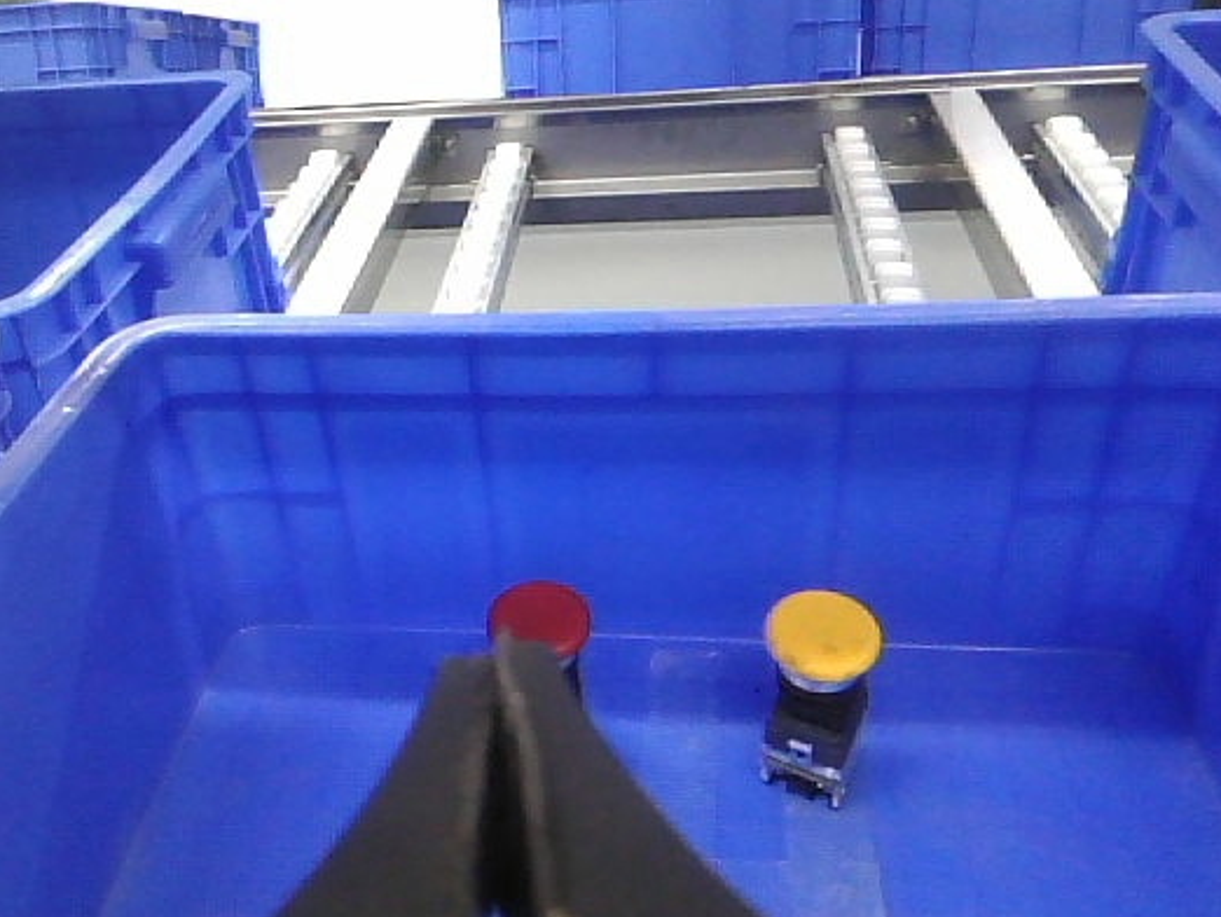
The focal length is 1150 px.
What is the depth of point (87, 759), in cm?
41.4
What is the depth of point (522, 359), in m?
0.44
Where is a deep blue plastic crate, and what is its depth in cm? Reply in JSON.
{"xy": [770, 15], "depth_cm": 138.0}
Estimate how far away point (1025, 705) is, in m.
0.46
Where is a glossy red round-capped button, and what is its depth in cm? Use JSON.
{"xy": [536, 611], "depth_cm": 42.7}
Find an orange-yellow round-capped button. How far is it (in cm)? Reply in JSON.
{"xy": [822, 635], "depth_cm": 39.8}
